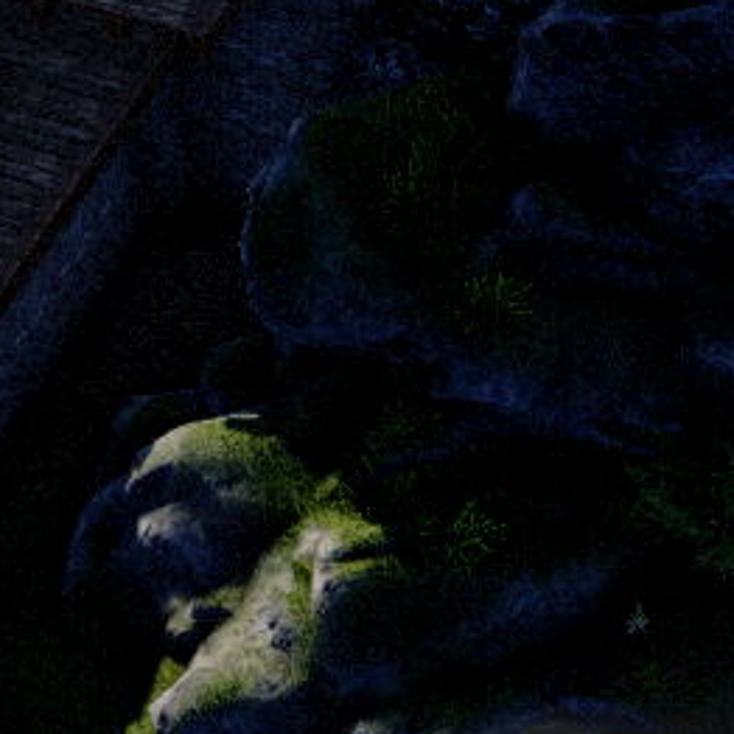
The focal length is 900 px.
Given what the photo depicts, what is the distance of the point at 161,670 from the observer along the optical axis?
1218 centimetres

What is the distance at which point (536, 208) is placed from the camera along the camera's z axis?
10284 mm

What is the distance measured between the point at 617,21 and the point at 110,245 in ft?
32.9

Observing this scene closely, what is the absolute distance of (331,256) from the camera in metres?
11.0

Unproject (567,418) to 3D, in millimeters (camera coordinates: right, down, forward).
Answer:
(2106, 550, 10652)

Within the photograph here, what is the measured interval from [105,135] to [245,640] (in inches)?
295

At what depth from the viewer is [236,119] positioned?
15.9m

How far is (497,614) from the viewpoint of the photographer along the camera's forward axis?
35.5ft

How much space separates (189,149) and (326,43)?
406 cm

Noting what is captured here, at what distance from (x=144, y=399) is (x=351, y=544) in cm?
490

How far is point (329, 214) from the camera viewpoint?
11.1m

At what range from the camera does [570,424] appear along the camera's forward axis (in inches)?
420

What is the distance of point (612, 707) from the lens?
11.0 m

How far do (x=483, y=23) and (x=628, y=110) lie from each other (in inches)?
122

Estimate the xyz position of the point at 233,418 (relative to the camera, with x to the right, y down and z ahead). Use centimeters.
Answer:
(-180, 65, 1153)

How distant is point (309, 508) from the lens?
441 inches

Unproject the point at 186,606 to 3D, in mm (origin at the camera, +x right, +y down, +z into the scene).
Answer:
(-2527, 3238, 12032)

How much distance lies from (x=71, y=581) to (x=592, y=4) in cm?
994
